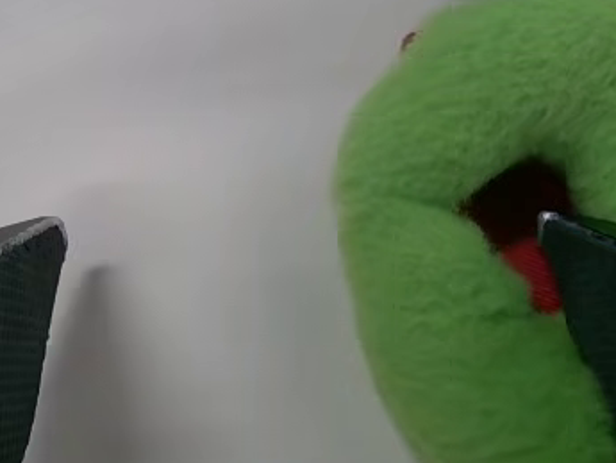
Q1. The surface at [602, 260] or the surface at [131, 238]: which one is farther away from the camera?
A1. the surface at [131, 238]

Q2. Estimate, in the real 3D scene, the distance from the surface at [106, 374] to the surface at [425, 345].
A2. approximately 45 mm

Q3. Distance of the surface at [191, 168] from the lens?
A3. approximately 115 mm

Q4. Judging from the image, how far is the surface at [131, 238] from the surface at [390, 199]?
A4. approximately 41 mm

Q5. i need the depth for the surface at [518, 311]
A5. approximately 96 mm

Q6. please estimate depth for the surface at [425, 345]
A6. approximately 95 mm

